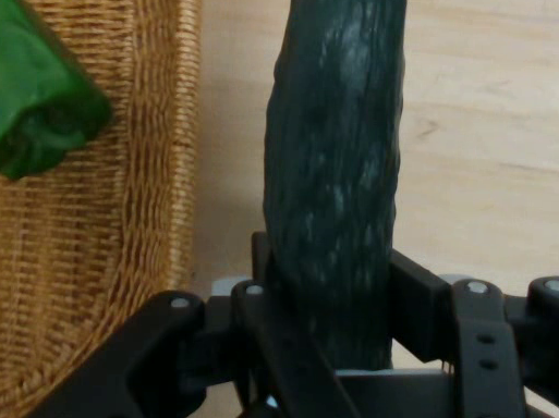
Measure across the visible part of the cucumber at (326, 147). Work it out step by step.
True size ≈ 3.1 cm
Endpoints: (265, 145), (397, 151)
Apparent size = √((397 - 265)² + (151 - 145)²) = 132 px
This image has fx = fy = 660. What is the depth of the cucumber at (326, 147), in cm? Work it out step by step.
Depth = focal length · true size / apparent size = 660 · 3.1 / 132 = 15.5 cm
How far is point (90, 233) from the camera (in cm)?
32.3
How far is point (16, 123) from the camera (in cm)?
27.4
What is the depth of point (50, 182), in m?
0.330
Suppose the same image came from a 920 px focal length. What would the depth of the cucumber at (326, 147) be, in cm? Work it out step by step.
Depth = focal length · true size / apparent size = 920 · 3.1 / 132 = 21.6 cm
